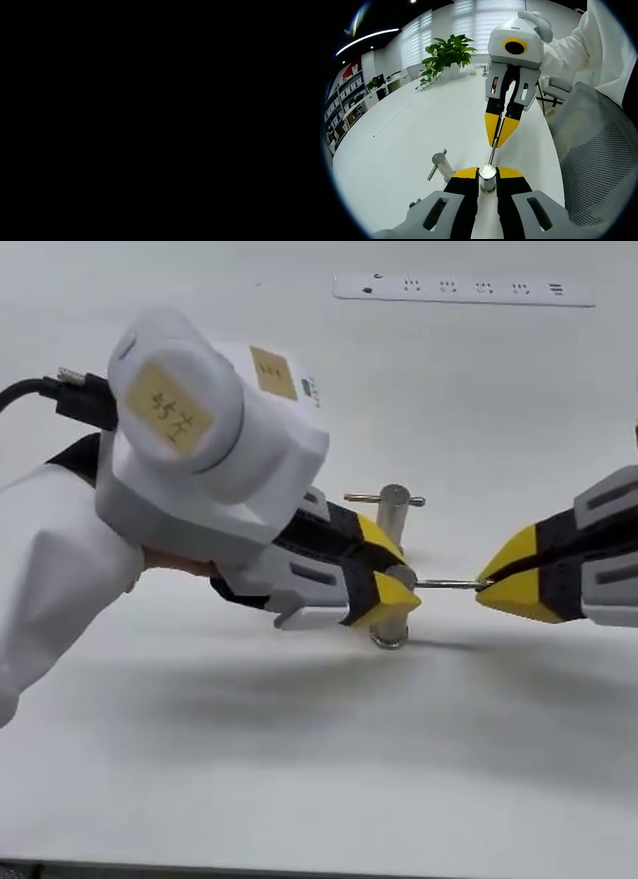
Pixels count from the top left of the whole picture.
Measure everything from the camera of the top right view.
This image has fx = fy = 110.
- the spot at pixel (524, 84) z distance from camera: 13.7 cm
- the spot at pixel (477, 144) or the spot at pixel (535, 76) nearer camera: the spot at pixel (535, 76)
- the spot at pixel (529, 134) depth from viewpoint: 24.7 cm
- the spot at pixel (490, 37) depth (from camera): 9.4 cm
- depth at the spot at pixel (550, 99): 202.2 cm
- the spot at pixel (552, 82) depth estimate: 163.8 cm
